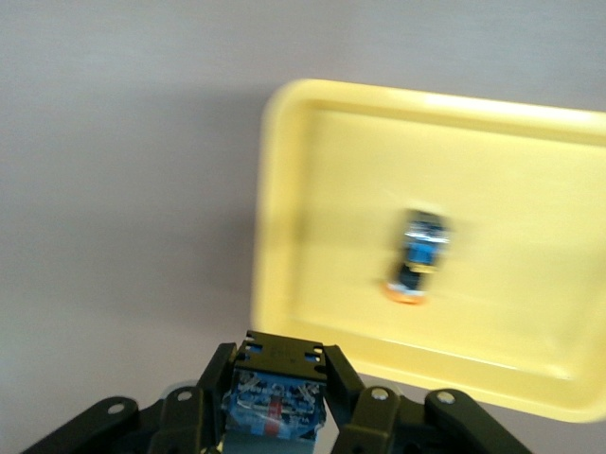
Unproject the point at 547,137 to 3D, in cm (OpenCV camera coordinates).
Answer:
(18.4, -6.9, 27.5)

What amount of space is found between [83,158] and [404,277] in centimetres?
34.0

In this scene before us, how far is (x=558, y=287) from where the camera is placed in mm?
315

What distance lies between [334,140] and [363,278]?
13.4 centimetres

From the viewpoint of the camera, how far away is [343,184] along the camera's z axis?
0.327m

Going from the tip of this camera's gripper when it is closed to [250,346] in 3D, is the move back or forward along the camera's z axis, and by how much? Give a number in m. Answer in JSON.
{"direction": "back", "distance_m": 0.023}

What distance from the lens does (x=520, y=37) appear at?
10.16 inches

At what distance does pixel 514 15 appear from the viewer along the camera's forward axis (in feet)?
0.834

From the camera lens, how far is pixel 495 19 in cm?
25.7

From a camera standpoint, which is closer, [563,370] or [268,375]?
[268,375]

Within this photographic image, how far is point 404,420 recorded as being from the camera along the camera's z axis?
104 millimetres

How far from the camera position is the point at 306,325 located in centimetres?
38.6

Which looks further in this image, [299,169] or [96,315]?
[96,315]

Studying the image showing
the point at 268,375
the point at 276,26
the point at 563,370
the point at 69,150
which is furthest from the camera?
the point at 69,150

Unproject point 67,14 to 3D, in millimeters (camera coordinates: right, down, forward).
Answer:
(-214, -193, 327)

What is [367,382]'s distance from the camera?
396 mm

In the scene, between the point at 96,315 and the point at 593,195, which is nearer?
the point at 593,195

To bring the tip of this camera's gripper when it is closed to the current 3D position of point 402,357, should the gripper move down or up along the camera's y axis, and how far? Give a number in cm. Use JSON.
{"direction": "down", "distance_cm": 6.8}

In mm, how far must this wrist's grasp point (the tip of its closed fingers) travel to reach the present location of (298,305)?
219

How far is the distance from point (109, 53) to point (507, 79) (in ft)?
1.106

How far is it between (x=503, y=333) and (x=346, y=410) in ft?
0.958

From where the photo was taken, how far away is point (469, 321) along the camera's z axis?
34.6cm

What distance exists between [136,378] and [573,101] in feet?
1.815

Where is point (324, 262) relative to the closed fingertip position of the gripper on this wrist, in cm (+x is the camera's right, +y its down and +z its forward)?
(2.9, -2.7, 19.4)

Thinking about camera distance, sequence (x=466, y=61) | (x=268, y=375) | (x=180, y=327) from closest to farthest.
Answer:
(x=268, y=375)
(x=466, y=61)
(x=180, y=327)

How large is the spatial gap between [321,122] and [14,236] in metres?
0.398

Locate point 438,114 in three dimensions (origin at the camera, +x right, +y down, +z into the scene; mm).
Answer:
(101, -86, 277)
